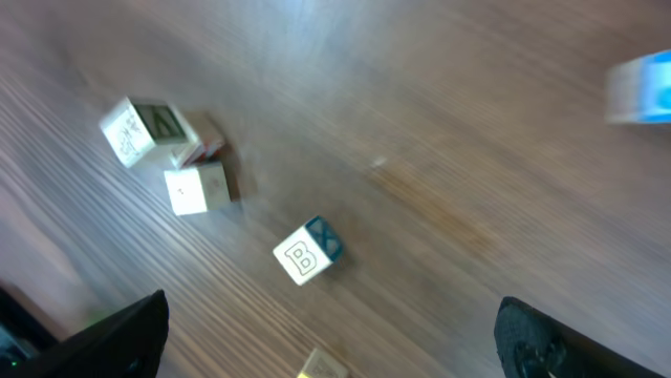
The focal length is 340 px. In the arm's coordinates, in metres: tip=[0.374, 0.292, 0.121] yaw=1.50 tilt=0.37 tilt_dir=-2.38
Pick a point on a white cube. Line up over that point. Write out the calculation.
White cube: at (196, 183)
Going straight down, the gripper lands at: (391, 205)
Error right in the picture ≈ -0.130 m
Error up in the picture ≈ 0.013 m
Picture right, in the arm's axes = (cos(yaw), sin(yaw)) = (cos(1.50), sin(1.50)) = (0.071, 0.997)
Picture up, in the arm's axes = (-sin(yaw), cos(yaw)) = (-0.997, 0.071)
Move = error right * picture right + error up * picture up = -0.130 * (0.071, 0.997) + 0.013 * (-0.997, 0.071) = (-0.022, -0.129) m
New position = tip + move = (0.374, 0.292) + (-0.022, -0.129) = (0.352, 0.163) m
Distance to move = sqrt((-0.022)^2 + (-0.129)^2) = 0.131 m
Lined up before moving (within 0.02 m)? 0.131 >= 0.02, so no
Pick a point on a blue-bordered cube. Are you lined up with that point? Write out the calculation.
Blue-bordered cube: at (640, 79)
Going straight down, the gripper lands at: (391, 205)
Error right in the picture ≈ 0.113 m
Error up in the picture ≈ 0.072 m
Picture right, in the arm's axes = (cos(yaw), sin(yaw)) = (cos(1.50), sin(1.50)) = (0.071, 0.997)
Picture up, in the arm's axes = (-sin(yaw), cos(yaw)) = (-0.997, 0.071)
Move = error right * picture right + error up * picture up = 0.113 * (0.071, 0.997) + 0.072 * (-0.997, 0.071) = (-0.064, 0.118) m
New position = tip + move = (0.374, 0.292) + (-0.064, 0.118) = (0.310, 0.410) m
Distance to move = sqrt((-0.064)^2 + 0.118^2) = 0.134 m
Lined up (within 0.02 m)? 0.134 >= 0.02, so no
